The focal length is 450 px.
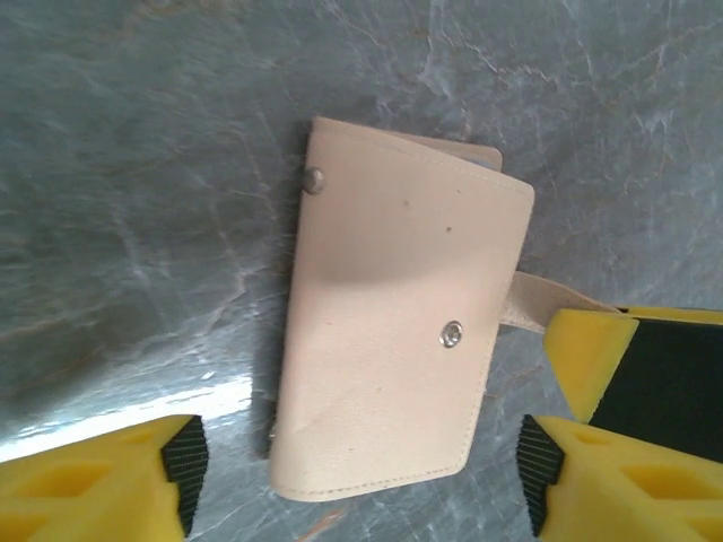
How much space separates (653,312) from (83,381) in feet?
0.60

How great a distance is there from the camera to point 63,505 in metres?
0.06

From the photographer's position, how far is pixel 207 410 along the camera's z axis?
0.404 ft

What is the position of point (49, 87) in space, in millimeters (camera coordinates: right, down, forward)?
(-62, -37, 89)

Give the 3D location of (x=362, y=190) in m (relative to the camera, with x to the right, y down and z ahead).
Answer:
(0.002, -0.021, 0.112)

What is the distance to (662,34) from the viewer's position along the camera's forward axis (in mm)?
196

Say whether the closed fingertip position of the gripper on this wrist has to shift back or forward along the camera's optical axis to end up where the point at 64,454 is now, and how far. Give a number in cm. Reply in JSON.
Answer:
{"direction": "back", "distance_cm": 2.1}

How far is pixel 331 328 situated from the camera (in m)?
0.12

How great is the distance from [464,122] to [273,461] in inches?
4.79

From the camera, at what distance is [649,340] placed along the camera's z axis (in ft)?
0.39

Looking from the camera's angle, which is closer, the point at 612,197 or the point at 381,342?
the point at 381,342

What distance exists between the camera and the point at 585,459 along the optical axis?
70mm

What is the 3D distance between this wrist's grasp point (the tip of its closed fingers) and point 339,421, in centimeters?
3.4

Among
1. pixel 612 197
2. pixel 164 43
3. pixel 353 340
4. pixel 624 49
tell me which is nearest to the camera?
pixel 164 43

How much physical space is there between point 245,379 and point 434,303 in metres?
0.06

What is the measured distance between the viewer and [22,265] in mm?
93

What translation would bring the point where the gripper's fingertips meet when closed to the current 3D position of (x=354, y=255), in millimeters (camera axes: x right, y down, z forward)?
(-2, -39, 22)

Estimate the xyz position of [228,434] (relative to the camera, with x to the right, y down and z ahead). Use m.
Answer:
(-0.037, 0.047, 0.128)

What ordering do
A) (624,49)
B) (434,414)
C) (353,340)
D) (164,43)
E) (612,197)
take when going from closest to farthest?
(164,43) < (353,340) < (434,414) < (624,49) < (612,197)

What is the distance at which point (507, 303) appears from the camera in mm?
162

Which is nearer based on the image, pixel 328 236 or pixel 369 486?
pixel 328 236

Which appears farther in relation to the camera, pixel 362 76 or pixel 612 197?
pixel 612 197

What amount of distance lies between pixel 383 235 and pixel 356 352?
33 millimetres

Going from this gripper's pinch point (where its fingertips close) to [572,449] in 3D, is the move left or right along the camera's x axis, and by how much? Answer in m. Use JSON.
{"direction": "right", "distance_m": 0.035}

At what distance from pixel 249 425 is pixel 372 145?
8.7 cm

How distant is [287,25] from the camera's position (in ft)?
0.36

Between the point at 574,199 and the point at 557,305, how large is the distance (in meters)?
0.06
